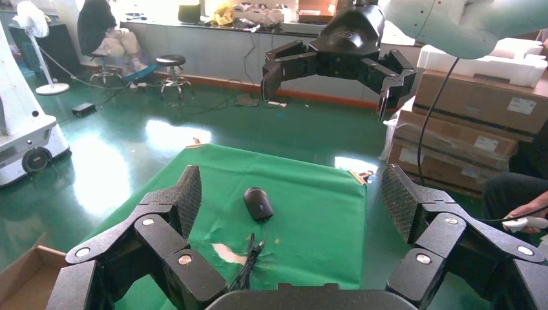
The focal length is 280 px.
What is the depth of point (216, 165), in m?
0.897
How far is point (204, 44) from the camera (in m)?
3.673
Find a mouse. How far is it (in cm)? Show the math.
Pixel: (258, 202)
Opposite edges: (252, 187), (264, 221)
Size in pixels = sqrt((264 - 252)**2 + (221 - 187)**2) = 36 px
Real size ~ 9.6 cm
Distance = focal length * real size / size in pixels = 280 * 9.6 / 36 = 74.7 cm
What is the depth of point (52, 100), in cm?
333.0
